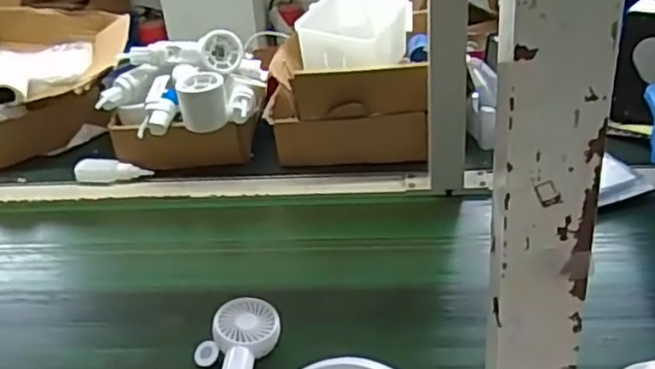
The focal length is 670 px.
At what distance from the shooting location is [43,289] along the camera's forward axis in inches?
27.87

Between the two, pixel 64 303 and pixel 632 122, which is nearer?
pixel 64 303

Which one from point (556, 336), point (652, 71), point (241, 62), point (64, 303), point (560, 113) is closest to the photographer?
point (560, 113)

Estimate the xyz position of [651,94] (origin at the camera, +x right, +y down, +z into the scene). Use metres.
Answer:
(0.367, -0.102, 0.760)

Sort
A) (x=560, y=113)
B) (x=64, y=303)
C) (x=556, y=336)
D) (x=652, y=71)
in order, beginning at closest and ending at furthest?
(x=560, y=113) → (x=556, y=336) → (x=64, y=303) → (x=652, y=71)

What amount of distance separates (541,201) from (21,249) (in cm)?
67.2

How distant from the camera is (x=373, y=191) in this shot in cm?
81.7

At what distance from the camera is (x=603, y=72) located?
0.262 metres

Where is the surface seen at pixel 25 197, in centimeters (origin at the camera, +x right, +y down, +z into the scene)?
(-39.6, 1.7, 87.7)

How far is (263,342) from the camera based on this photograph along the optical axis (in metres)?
0.591

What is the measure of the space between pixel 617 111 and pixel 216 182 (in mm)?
524

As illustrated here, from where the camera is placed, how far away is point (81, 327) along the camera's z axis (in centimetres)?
65.0

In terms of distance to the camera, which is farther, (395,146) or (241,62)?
(241,62)

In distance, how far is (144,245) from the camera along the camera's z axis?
2.762 feet

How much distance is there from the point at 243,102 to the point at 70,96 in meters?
0.283

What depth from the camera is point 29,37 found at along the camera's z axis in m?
1.057

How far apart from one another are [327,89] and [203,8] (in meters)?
1.949

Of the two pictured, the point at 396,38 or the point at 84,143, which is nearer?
the point at 396,38

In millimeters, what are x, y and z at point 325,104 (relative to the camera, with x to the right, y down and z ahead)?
(-3, -98, 820)

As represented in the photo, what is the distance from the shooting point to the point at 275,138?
86.7 centimetres

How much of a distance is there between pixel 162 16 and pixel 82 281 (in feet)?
7.279

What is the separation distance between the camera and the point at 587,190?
0.288 m

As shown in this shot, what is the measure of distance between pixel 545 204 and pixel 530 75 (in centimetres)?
6.0
